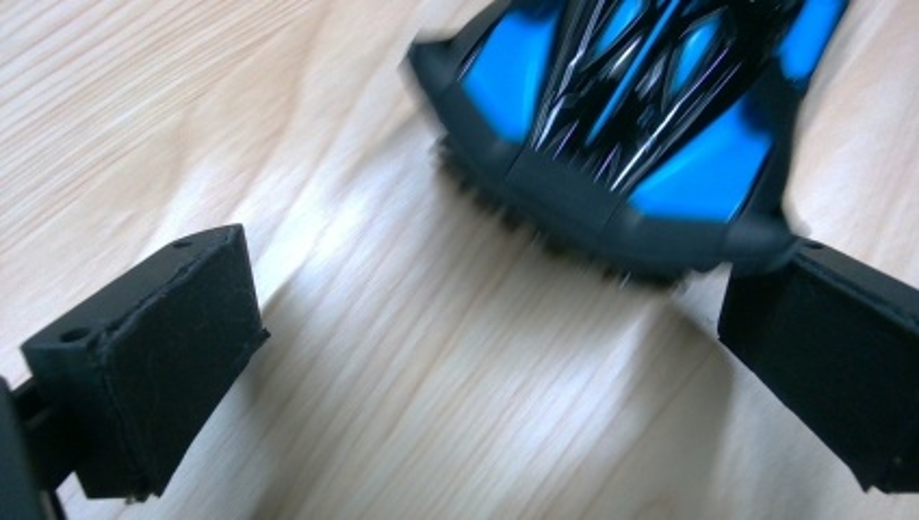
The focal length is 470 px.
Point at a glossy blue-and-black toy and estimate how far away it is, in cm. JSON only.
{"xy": [592, 109], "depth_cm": 7.9}
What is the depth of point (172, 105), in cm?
11.4
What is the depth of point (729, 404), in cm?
9.3
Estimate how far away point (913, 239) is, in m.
0.108
